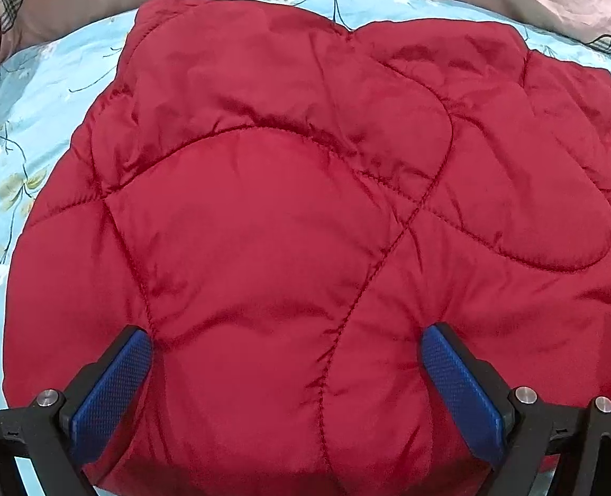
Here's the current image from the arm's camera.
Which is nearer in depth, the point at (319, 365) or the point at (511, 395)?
point at (511, 395)
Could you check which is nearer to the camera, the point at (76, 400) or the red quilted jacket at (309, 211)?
point at (76, 400)
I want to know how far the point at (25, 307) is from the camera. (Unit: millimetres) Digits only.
96
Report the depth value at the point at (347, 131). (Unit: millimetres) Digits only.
130
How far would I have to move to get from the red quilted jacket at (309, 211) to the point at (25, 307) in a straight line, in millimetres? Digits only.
123
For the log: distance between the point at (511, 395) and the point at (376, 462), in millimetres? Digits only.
49
